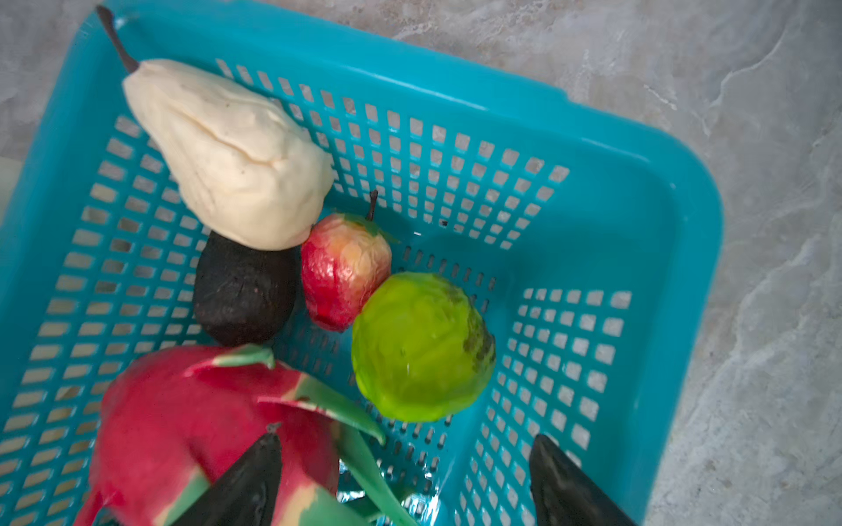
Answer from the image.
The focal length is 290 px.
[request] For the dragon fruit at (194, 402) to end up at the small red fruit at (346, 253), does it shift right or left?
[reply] Right.
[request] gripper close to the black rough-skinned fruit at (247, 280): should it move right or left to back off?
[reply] Right.
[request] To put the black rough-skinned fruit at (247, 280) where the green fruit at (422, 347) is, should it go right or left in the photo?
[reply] Right.
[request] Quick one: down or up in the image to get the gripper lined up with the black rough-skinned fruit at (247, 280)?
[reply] Up.
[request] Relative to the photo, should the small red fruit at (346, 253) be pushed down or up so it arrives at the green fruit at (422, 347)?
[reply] Down.
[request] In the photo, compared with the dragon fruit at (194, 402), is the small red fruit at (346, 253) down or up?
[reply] Up.
